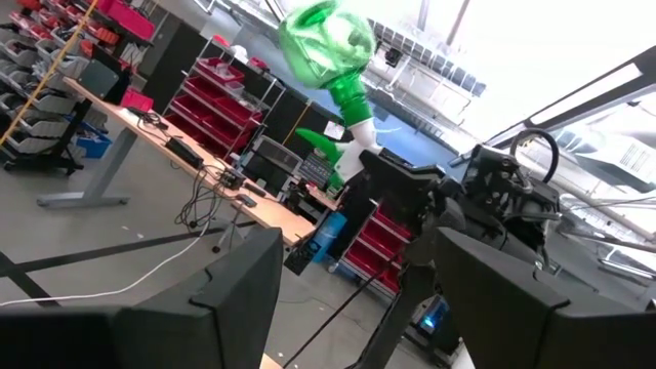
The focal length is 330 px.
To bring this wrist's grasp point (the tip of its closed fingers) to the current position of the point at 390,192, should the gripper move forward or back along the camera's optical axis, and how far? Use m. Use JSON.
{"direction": "forward", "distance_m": 0.220}

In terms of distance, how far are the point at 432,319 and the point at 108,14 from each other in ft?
13.469

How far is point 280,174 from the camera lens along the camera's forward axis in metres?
3.118

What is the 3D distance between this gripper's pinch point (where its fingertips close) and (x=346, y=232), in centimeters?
425.4

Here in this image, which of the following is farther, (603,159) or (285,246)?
(603,159)

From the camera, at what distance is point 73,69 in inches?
83.28

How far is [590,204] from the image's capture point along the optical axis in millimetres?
4103

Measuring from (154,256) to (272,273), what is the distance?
264.3cm

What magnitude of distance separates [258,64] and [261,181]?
2.567m

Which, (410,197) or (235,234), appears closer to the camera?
(410,197)

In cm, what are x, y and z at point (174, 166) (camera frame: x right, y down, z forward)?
(-206.4, -27.7, 437.3)

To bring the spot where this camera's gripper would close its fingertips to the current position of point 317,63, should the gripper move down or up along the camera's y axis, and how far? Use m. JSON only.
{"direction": "up", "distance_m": 0.139}

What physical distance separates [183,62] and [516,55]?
4.324 m

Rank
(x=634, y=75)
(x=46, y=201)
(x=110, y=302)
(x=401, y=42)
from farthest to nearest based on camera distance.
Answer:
(x=401, y=42) → (x=46, y=201) → (x=110, y=302) → (x=634, y=75)

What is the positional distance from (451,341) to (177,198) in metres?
3.390

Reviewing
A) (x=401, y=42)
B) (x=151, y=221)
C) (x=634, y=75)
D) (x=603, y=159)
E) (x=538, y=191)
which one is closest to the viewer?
(x=538, y=191)

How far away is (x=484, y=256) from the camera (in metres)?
0.080

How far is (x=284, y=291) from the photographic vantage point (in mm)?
3156

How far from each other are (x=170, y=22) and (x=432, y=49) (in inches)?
150.73

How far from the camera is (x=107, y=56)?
2.087 m

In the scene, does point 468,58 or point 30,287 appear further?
point 468,58

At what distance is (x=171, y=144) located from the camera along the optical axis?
79.49 inches

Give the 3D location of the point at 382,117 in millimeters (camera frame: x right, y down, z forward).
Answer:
(777, -1046, 4952)

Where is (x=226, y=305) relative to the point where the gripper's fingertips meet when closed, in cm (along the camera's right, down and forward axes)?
(-3.0, 0.4, -4.6)

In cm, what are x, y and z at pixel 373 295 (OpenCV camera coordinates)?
(57.0, 143.9, 440.7)

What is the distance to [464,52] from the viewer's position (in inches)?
146.42

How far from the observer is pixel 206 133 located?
452.4 cm
